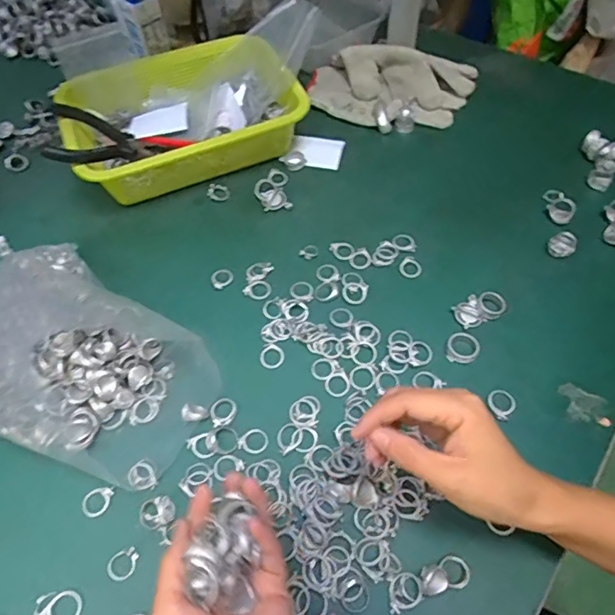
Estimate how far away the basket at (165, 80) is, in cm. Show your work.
Endpoints: (71, 169), (306, 92)
Physical span ≈ 30.3 cm
Apparent span = √((306 - 71)² + (169 - 92)²) = 247 px
Focal length ≈ 520 px
Distance = focal length · physical span / apparent span = 520 · 30.3 / 247 = 63.8 cm
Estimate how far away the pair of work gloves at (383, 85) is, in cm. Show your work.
Endpoints: (309, 83), (474, 89)
Physical span ≈ 21.6 cm
Apparent span = √((474 - 309)² + (89 - 83)²) = 165 px
Distance = focal length · physical span / apparent span = 520 · 21.6 / 165 = 68.1 cm
